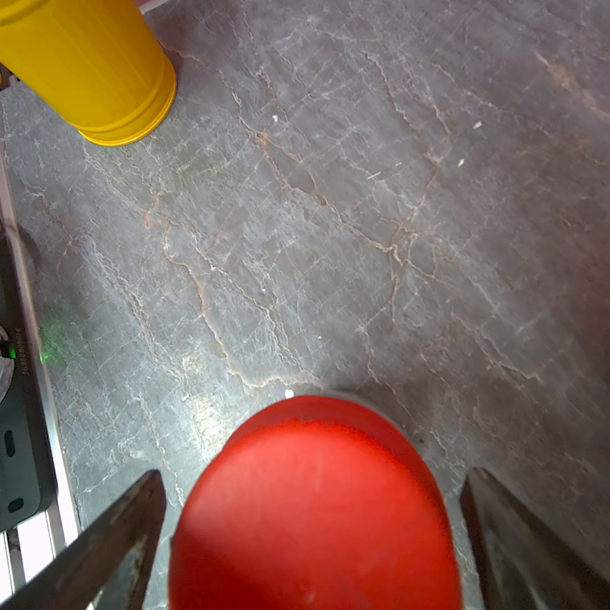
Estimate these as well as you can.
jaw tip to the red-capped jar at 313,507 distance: 2 centimetres
